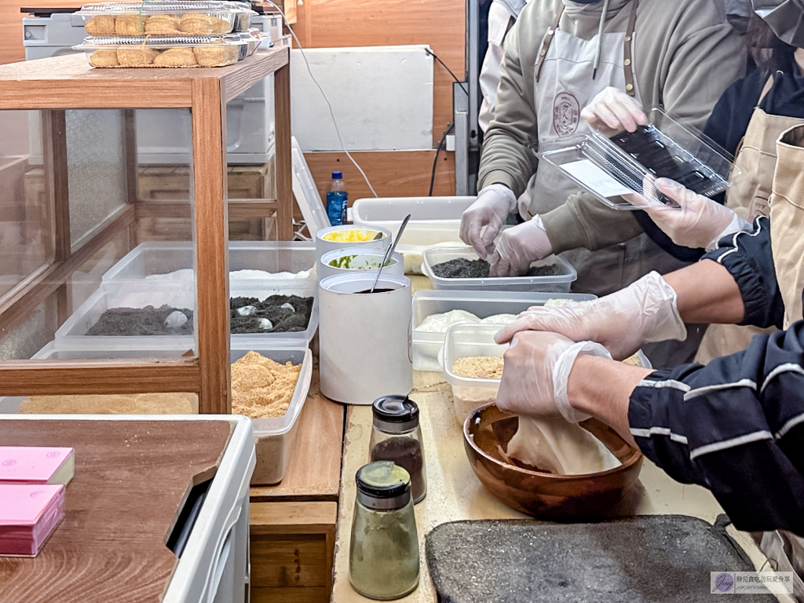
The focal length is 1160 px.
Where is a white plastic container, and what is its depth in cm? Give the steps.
Position in the image: (468, 305)
Edges: (413, 332), (593, 295)
Size in the image = √((593 - 413)² + (332 - 295)²) = 184 px
True size ≈ 27.7 cm
Depth = focal length × true size / size in the image = 1160 × 27.7 / 184 = 174.6 cm
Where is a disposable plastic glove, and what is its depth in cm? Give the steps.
Position in the image: (610, 319)
Edges: (495, 336), (677, 312)
Size in the image = √((677 - 495)² + (336 - 312)²) = 184 px
True size ≈ 23.3 cm
Depth = focal length × true size / size in the image = 1160 × 23.3 / 184 = 146.9 cm
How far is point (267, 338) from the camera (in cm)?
154.2
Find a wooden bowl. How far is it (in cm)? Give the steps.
Position in the image: (540, 483)
Edges: (465, 447), (626, 491)
Size in the image = √((626 - 465)² + (491 - 447)²) = 167 px
True size ≈ 17.7 cm
Depth = focal length × true size / size in the image = 1160 × 17.7 / 167 = 122.9 cm
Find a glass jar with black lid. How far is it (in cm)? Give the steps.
Position in the image: (400, 439)
Edges: (384, 396), (421, 501)
Size in the image = √((421 - 384)² + (501 - 396)²) = 111 px
True size ≈ 12.0 cm
Depth = focal length × true size / size in the image = 1160 × 12.0 / 111 = 125.4 cm
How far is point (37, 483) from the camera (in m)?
0.976
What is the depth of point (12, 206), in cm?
132.4
